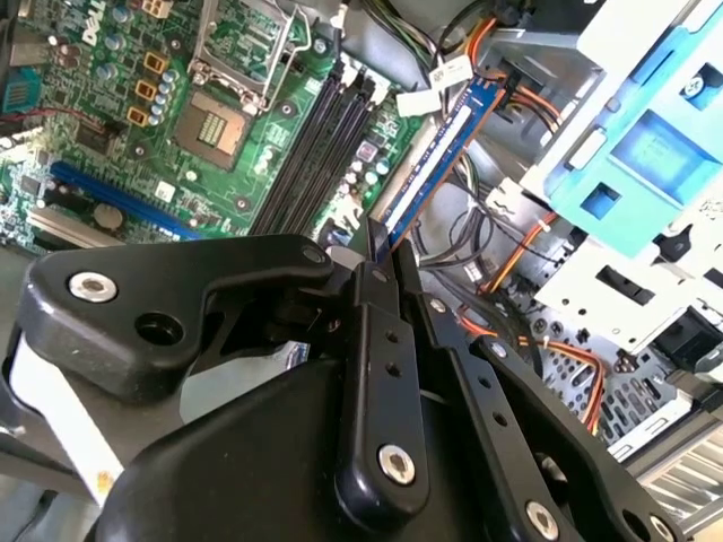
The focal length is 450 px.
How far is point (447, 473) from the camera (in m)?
0.075
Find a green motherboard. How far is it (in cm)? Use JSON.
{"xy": [139, 147], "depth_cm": 30.3}
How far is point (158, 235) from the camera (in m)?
0.335
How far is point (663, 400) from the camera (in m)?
0.217
